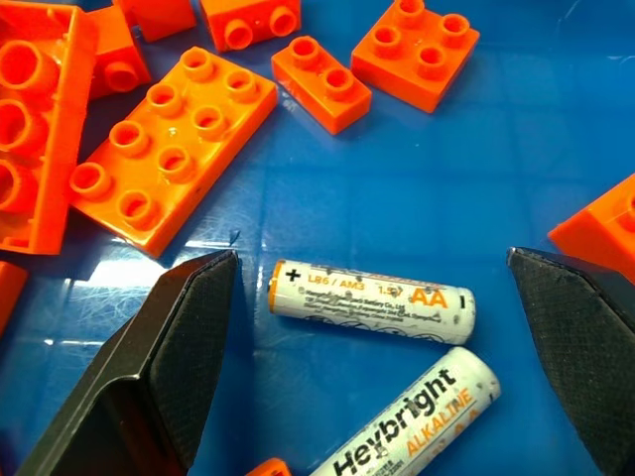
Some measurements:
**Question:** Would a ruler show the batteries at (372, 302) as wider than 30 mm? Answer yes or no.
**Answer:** no

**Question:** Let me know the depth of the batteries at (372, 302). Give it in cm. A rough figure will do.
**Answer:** 9 cm

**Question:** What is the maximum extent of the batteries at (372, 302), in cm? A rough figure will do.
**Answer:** 5 cm

